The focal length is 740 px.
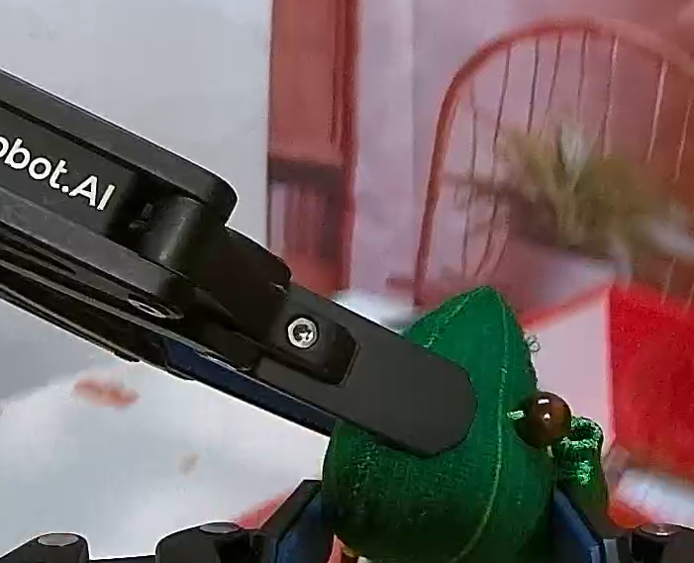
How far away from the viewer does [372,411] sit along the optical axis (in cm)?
11.8

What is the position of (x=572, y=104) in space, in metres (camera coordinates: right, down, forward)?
(0.234, -0.189, 0.741)

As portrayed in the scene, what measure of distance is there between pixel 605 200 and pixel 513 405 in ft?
2.165

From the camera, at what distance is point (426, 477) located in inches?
4.82

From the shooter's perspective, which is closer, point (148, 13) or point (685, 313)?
point (685, 313)

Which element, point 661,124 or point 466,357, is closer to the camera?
point 466,357

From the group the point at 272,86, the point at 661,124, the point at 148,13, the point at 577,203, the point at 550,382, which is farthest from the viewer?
the point at 148,13

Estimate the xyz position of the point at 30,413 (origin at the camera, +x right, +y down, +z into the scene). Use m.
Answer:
(-0.257, 0.101, 0.552)

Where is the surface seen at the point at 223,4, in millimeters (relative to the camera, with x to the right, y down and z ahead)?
(-223, -479, 1214)

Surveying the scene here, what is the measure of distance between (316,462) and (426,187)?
492 mm

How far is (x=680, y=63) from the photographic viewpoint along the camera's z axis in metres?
0.641

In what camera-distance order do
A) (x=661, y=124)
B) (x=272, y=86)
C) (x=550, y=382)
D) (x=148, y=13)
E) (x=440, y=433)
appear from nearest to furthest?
(x=440, y=433)
(x=550, y=382)
(x=661, y=124)
(x=272, y=86)
(x=148, y=13)

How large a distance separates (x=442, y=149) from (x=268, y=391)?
793 mm

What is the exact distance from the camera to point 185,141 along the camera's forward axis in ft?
4.162

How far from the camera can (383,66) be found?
3.028 feet

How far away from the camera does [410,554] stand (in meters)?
0.124

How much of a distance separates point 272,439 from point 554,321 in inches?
8.82

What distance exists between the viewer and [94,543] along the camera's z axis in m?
0.407

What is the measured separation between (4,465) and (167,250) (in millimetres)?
456

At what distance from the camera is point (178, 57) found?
1225mm

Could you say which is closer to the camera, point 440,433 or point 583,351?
point 440,433

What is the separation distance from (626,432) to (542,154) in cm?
38.7

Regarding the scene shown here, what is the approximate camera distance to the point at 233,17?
1.222 meters
